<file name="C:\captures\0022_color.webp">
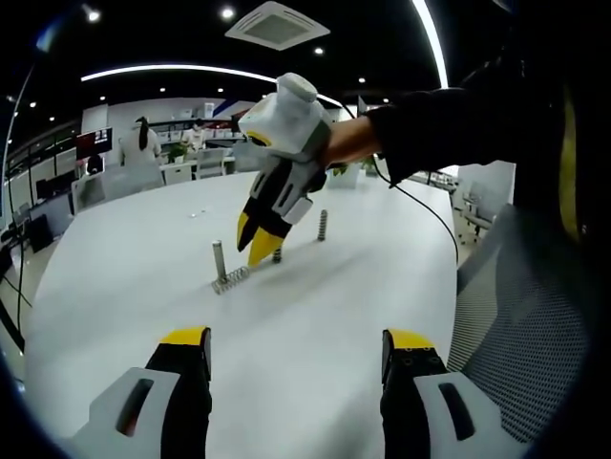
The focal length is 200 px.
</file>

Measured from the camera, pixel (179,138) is 4.076 metres away.
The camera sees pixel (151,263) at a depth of 0.268 metres.
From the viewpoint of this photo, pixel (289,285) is 0.258 metres away.
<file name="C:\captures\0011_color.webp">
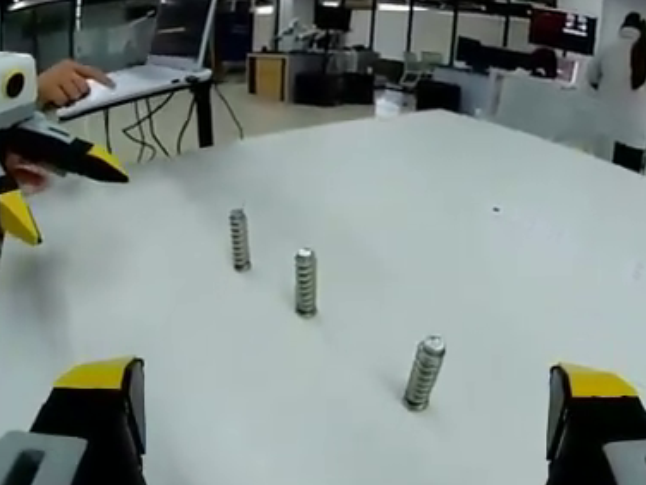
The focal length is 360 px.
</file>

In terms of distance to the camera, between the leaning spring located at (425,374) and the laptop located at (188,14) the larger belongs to the laptop.
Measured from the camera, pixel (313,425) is 0.201 metres away.
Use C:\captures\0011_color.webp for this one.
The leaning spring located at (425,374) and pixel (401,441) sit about 0.045 metres from each other.
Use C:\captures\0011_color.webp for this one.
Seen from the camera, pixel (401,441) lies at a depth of 0.190 metres.
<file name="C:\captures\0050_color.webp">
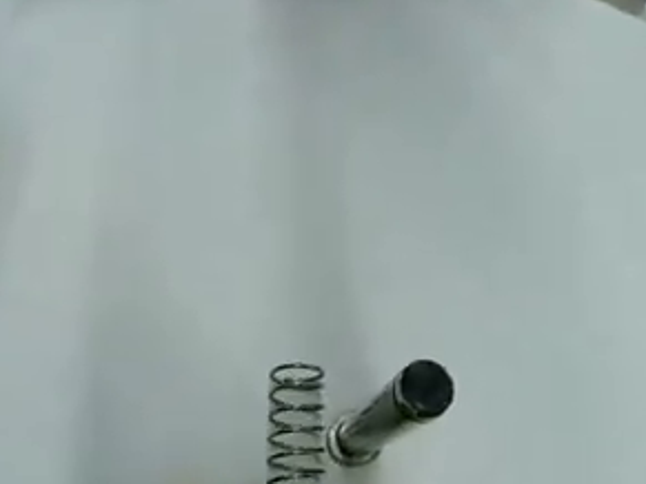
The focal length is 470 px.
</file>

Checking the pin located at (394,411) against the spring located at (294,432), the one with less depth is the pin.
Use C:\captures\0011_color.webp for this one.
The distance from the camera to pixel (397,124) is 0.883 metres.
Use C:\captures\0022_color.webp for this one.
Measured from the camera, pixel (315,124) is 0.171 metres away.
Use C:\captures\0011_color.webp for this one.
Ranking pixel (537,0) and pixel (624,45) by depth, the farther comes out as pixel (537,0).
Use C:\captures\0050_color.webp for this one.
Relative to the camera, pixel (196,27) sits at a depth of 0.231 metres.
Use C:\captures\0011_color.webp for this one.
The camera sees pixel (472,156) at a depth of 0.667 metres.
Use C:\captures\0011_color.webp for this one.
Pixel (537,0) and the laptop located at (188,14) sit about 6.093 metres from each other.
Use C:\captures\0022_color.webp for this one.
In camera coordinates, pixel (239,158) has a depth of 2.214 metres.
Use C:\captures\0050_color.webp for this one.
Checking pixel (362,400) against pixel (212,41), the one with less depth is pixel (362,400).
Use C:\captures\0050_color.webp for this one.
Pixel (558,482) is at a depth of 0.131 metres.
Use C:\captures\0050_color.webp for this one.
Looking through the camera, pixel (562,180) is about 0.211 metres away.
